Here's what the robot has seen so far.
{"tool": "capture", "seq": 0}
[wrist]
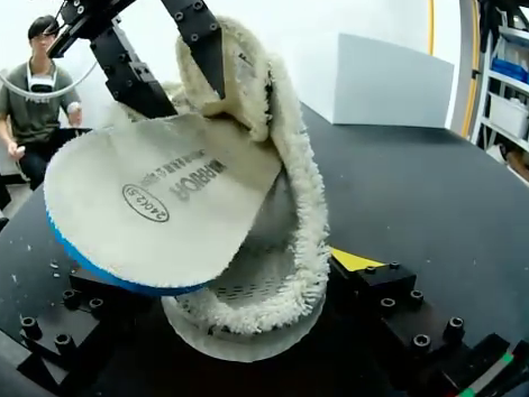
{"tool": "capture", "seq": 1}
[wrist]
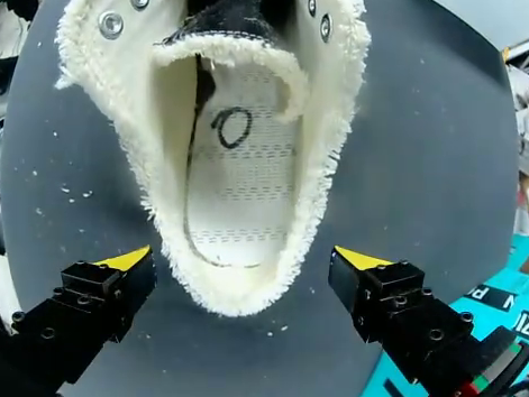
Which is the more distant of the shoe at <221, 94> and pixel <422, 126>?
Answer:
pixel <422, 126>
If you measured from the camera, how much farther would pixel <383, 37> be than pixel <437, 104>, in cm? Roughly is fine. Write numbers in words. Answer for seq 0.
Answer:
ninety-two centimetres
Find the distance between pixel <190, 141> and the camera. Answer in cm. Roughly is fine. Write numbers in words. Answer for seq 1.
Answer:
thirteen centimetres
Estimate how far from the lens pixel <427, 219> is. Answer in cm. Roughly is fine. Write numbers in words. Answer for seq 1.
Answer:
seventeen centimetres
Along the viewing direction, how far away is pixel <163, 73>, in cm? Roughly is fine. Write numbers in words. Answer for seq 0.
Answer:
one hundred twenty-four centimetres
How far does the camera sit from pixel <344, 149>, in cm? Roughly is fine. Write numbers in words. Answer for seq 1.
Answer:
sixteen centimetres
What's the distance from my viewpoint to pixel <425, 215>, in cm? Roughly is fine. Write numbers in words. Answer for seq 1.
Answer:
seventeen centimetres
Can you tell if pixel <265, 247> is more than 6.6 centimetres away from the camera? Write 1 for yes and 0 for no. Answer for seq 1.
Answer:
1
